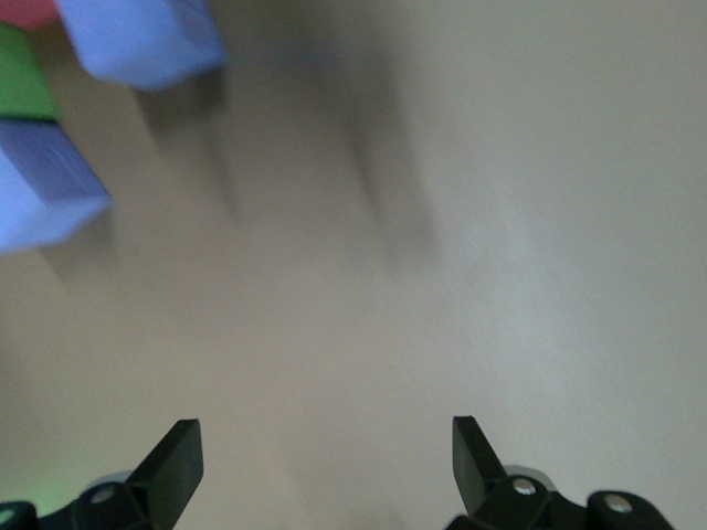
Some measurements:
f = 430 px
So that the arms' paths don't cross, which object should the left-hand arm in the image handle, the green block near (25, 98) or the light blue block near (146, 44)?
The green block
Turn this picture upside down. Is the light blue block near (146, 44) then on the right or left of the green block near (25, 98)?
Left
